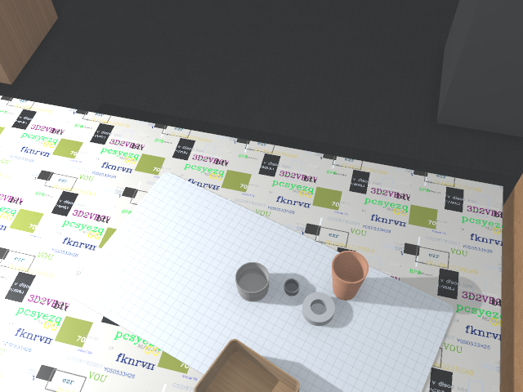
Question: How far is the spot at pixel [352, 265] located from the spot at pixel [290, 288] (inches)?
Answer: 5.2

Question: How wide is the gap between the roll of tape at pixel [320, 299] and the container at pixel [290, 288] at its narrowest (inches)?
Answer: 0.8

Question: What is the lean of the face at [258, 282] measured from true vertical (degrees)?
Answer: 90

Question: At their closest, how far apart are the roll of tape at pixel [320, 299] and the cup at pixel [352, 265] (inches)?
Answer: 0.6

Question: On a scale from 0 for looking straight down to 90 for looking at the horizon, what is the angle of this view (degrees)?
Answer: 35

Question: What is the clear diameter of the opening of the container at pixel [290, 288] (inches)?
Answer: 1.0

